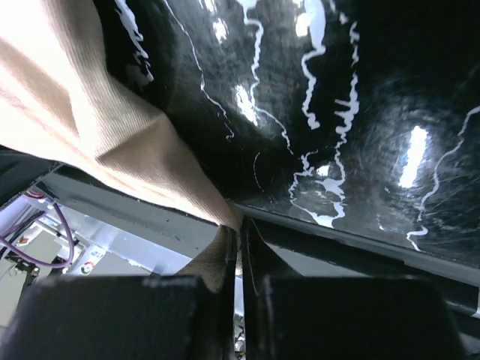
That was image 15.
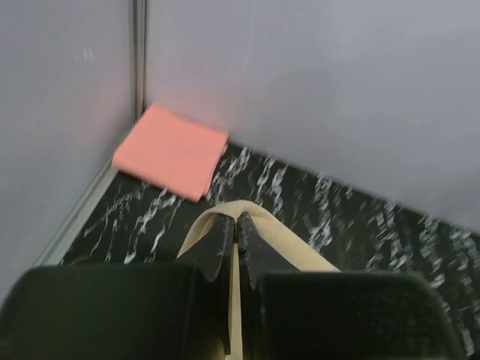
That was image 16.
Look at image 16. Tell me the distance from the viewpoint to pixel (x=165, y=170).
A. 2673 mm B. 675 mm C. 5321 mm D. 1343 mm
B
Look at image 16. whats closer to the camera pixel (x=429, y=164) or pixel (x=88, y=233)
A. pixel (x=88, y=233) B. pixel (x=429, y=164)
A
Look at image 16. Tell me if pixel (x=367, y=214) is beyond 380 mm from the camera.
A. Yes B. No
A
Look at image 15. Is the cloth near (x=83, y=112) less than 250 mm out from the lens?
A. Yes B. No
A
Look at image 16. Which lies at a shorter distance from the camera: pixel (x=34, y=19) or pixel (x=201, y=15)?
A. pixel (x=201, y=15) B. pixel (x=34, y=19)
B
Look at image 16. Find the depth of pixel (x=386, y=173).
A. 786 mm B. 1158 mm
A
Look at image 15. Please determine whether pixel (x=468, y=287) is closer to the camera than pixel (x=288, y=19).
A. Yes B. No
B
